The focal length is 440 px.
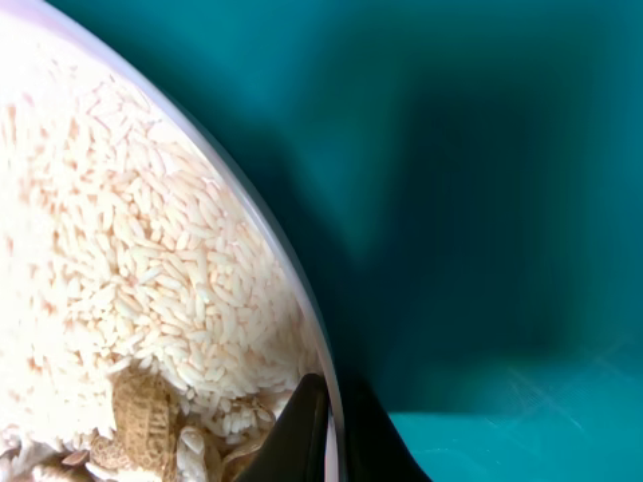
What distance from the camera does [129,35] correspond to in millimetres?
83

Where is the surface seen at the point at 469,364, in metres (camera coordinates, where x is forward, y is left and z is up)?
(0.085, -0.029, -0.025)

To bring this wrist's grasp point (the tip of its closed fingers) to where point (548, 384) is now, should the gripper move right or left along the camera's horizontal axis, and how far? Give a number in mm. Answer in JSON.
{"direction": "right", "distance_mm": 41}

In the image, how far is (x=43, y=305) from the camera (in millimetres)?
107

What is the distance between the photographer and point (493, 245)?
7.6 cm

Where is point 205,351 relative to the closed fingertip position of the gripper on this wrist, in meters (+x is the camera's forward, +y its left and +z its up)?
(0.004, 0.028, 0.009)

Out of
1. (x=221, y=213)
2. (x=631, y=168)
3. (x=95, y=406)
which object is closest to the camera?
(x=631, y=168)

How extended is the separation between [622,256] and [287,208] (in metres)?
0.059

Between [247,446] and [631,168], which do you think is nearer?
[631,168]

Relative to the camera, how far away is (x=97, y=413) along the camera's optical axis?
11.1 cm

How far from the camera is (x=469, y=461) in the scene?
93mm

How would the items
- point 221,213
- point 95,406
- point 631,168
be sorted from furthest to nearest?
1. point 95,406
2. point 221,213
3. point 631,168

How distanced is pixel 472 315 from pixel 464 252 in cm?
1.3

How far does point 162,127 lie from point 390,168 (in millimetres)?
45

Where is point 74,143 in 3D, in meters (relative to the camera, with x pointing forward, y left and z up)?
(0.093, 0.052, 0.021)

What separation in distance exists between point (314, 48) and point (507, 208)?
0.140ft

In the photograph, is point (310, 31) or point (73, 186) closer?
point (310, 31)

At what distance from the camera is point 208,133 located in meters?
0.085

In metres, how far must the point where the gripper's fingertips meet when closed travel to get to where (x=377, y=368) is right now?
0.012

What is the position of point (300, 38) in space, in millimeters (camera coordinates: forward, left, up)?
(74, 3, 34)

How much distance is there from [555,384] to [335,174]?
0.190 ft

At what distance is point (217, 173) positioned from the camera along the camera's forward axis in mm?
85

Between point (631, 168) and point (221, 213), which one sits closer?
point (631, 168)

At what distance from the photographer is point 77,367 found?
0.109m

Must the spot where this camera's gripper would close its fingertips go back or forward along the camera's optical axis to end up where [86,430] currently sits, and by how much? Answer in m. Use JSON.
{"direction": "forward", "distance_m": 0.018}

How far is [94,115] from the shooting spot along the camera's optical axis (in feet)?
0.296

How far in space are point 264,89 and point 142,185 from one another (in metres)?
0.034
